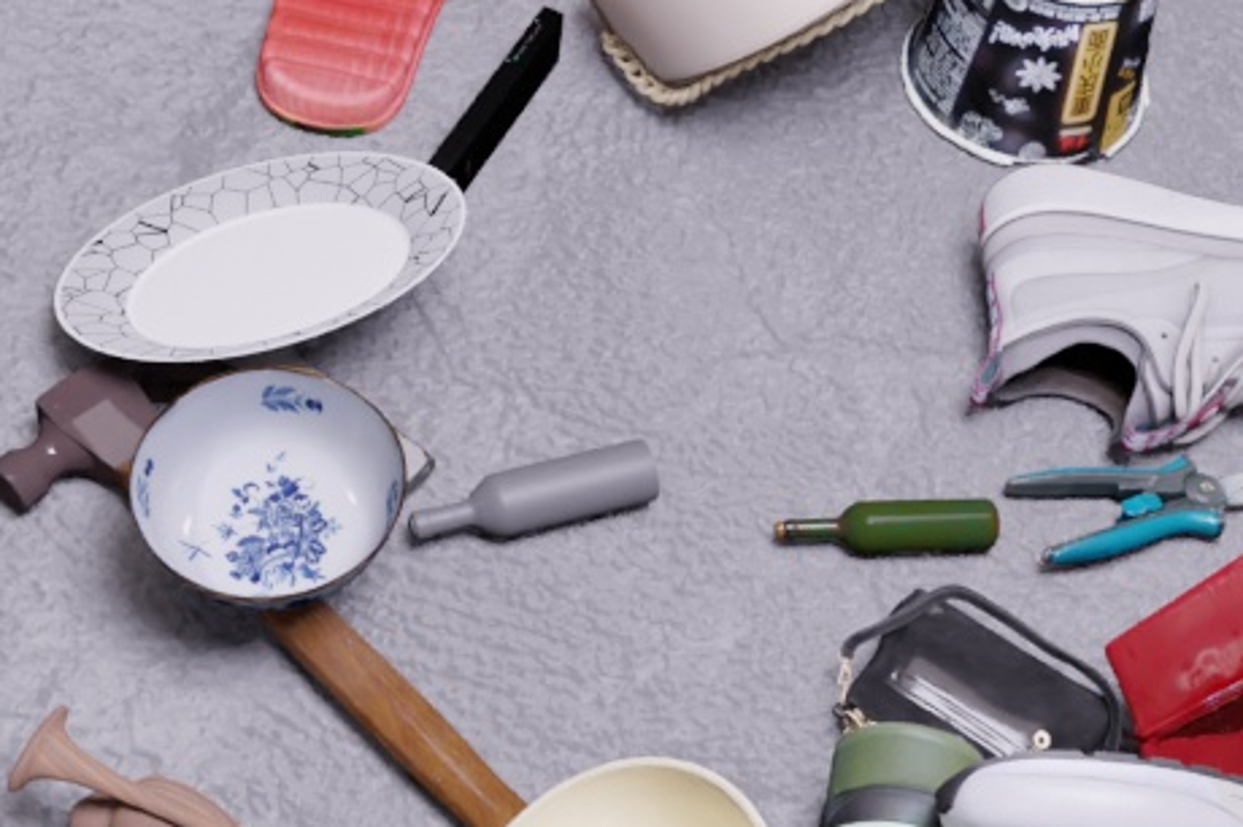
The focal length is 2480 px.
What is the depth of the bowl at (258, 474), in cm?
104.7
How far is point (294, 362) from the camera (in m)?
1.133
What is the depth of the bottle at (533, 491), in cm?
112.2
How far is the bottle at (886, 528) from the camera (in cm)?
115.3
